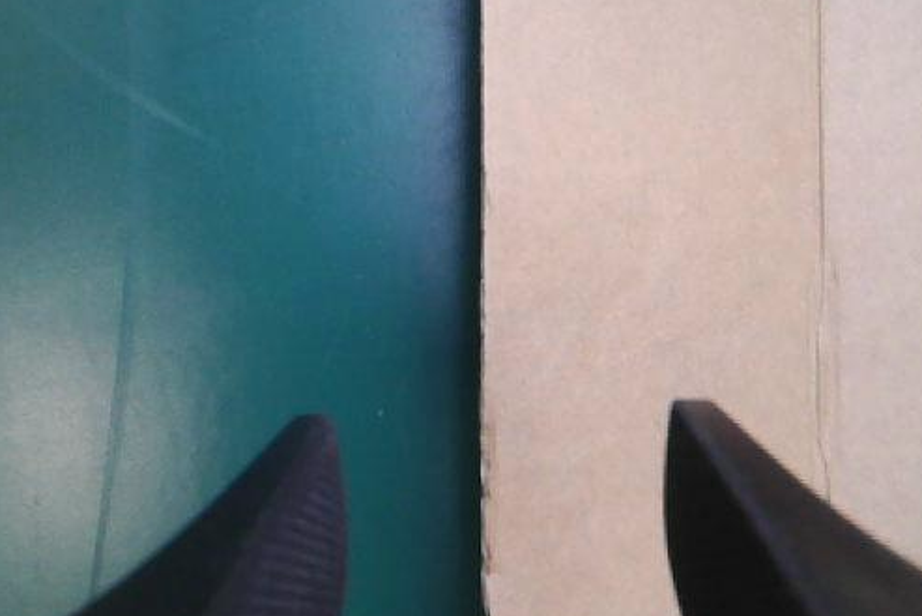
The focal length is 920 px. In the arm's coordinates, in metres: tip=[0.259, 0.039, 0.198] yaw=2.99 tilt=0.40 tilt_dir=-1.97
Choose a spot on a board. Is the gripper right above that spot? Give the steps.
Board: pixel (687, 205)
Spot straight below the gripper: (450, 364)
Error right in the picture ≈ 0.066 m
Error up in the picture ≈ 0.042 m
Picture right, in the arm's axes = (cos(yaw), sin(yaw)) = (cos(2.99), sin(2.99)) = (-0.989, 0.151)
Picture up, in the arm's axes = (-sin(yaw), cos(yaw)) = (-0.151, -0.989)
Move = error right · picture right + error up · picture up = 0.066 · (-0.989, 0.151) + 0.042 · (-0.151, -0.989) = (-0.072, -0.032) m
Target = tip + move = (0.259, 0.039) + (-0.072, -0.032) = (0.187, 0.007) m
Distance to move = √((-0.072)² + (-0.032)²) = 0.079 m
Lined up (within 0.02 m)? 0.079 ≥ 0.02, so no
